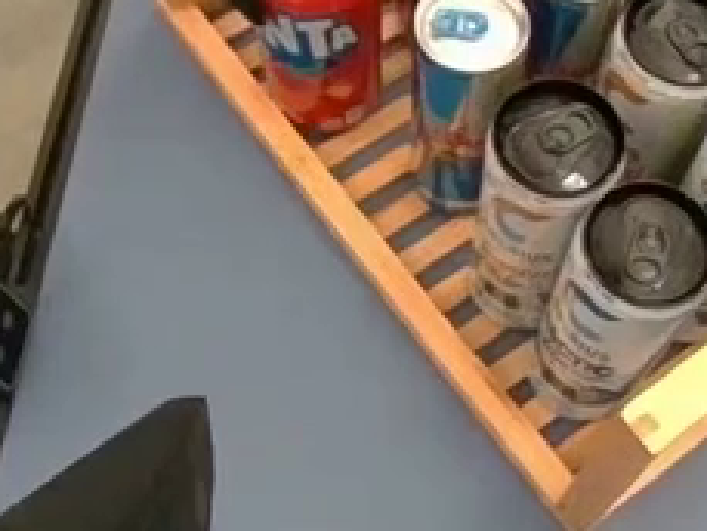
farther item, the surface at 501,140 vs the surface at 87,202: the surface at 87,202
depth to the surface at 495,356: 51.5 centimeters
the surface at 492,279 z distance from camera: 48.2 centimeters
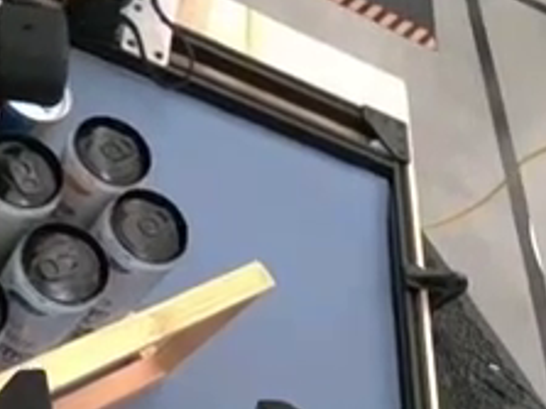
farther item, the surface at 314,194 vs the surface at 486,180: the surface at 486,180
depth to the surface at 241,155: 83.0 centimeters
the surface at 363,251 z distance from camera: 84.9 centimeters
